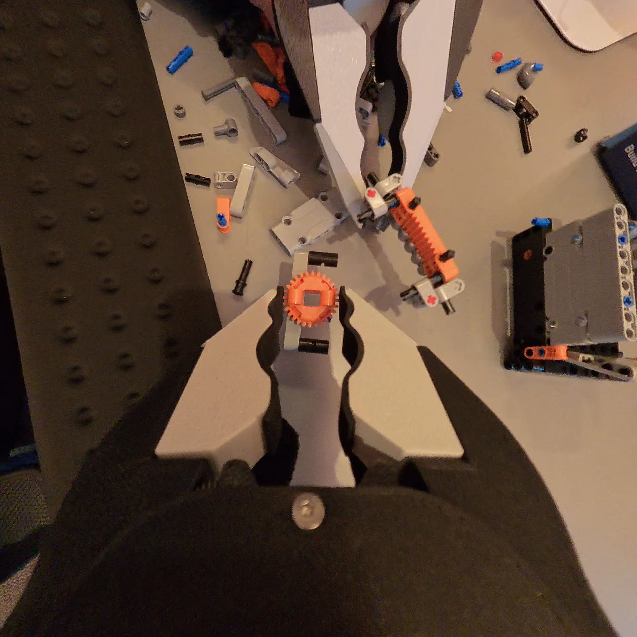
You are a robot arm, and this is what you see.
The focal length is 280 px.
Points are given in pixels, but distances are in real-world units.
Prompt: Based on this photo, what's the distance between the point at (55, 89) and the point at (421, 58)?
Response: 20.7 cm

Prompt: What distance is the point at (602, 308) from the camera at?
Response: 14.9 cm

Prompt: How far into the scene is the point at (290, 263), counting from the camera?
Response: 19.1 cm

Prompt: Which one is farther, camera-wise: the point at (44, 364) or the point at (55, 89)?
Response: The point at (55, 89)

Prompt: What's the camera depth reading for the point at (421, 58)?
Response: 13.3 cm

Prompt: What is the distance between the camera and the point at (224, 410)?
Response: 7.1 cm

